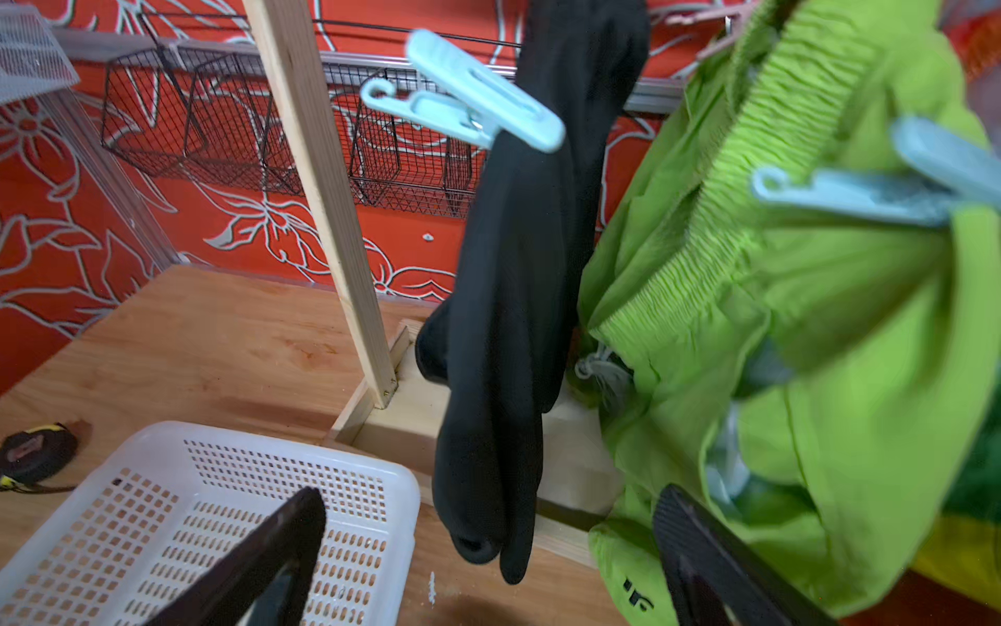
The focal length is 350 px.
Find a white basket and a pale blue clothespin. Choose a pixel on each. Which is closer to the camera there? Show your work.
White basket: pixel (189, 485), depth ~ 45.5 cm
Pale blue clothespin: pixel (488, 107), depth ~ 12.0 cm
Comparison: 12.0 < 45.5
Answer: pale blue clothespin
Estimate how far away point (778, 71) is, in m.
0.18
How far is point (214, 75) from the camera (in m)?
0.52
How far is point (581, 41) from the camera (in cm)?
16.1
